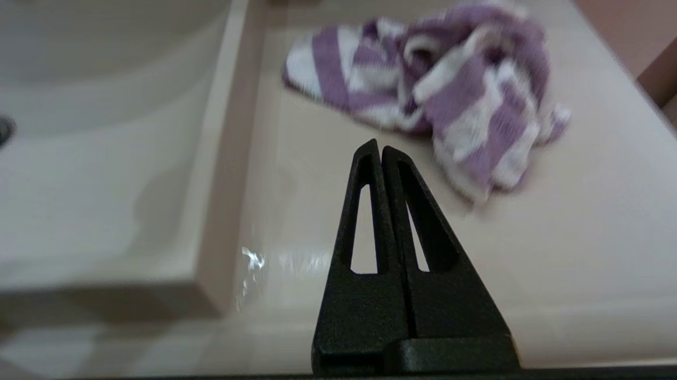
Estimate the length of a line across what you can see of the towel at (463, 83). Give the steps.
True size: about 19.9 cm
Endpoints: (367, 22), (553, 139)
Size in the image = sqrt((553 - 367)^2 + (139 - 22)^2) = 220 px
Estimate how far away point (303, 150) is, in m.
0.309
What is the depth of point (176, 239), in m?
0.203
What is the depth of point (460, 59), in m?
0.254
